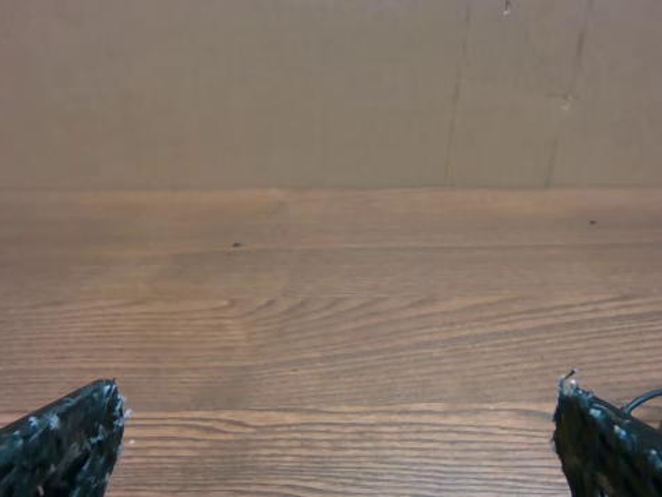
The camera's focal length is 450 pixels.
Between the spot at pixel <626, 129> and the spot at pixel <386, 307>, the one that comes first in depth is the spot at pixel <386, 307>.
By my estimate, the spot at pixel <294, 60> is 54.6 centimeters from the camera.
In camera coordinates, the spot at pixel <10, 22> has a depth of 52.8 centimeters.
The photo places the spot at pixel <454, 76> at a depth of 55.4 centimeters.
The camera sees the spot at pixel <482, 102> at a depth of 56.9 centimeters.
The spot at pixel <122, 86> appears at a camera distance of 56.2 centimeters.
